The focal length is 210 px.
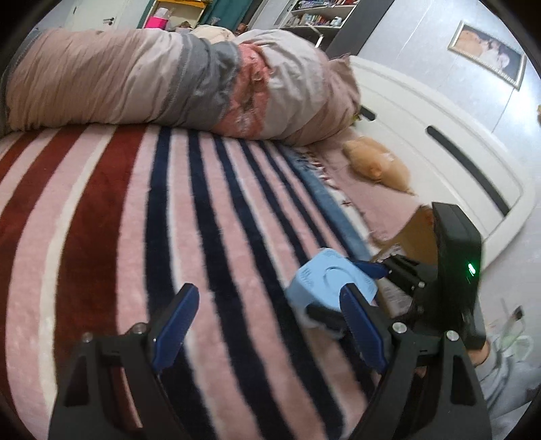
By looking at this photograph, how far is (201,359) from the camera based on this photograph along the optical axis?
15.7 centimetres

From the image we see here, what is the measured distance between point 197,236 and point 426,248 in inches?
13.14

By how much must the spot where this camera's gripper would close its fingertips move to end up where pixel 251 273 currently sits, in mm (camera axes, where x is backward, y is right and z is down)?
(-125, -24, 21)

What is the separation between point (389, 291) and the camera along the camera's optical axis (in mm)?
316

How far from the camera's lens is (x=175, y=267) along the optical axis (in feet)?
0.692

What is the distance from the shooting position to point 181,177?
1.061 ft

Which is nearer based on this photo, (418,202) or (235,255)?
(235,255)

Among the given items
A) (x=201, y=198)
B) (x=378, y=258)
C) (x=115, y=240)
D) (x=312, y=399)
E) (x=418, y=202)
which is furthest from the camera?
(x=418, y=202)

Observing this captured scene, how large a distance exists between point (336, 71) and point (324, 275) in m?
0.712

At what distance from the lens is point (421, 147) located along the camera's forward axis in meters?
0.702

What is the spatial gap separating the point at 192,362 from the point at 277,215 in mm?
274

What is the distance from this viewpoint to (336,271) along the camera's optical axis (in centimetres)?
20.8

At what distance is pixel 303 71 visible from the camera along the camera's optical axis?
1.340 ft

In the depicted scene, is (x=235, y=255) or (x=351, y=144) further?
(x=351, y=144)

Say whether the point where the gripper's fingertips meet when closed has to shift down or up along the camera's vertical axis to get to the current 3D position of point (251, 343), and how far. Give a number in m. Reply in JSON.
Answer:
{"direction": "down", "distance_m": 0.084}

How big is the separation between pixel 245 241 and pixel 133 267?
156 millimetres

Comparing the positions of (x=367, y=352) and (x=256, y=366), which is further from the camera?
(x=256, y=366)

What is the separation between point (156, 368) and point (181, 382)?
118 millimetres

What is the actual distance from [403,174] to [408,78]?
67.6 cm

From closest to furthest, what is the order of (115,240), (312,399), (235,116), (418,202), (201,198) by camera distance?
(312,399)
(115,240)
(201,198)
(235,116)
(418,202)

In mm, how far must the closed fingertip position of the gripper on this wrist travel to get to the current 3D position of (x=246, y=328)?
103

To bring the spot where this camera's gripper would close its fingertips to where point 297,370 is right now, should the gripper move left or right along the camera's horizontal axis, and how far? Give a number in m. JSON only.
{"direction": "right", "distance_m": 0.029}

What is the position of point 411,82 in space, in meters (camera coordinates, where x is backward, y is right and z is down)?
(-0.693, 0.743, -0.770)

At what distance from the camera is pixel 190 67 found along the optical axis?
313mm

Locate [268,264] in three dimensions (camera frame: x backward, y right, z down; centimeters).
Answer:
(-27.9, -0.3, 4.8)

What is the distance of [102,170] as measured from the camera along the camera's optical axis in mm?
241

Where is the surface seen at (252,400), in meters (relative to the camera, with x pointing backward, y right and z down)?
(-0.146, -0.017, 0.162)
